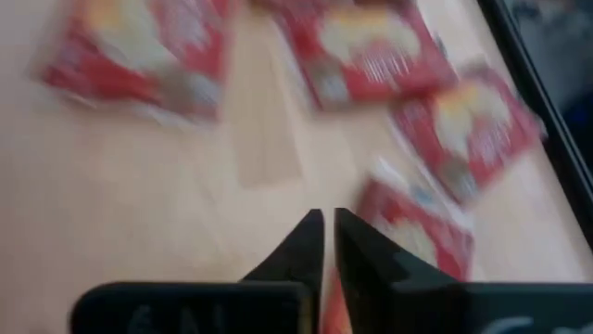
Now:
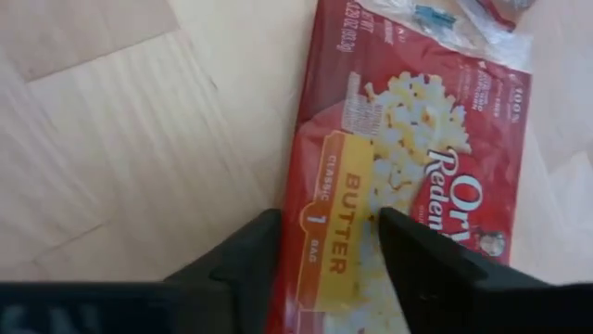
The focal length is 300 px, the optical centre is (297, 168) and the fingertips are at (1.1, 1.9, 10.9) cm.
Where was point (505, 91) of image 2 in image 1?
[459, 241]
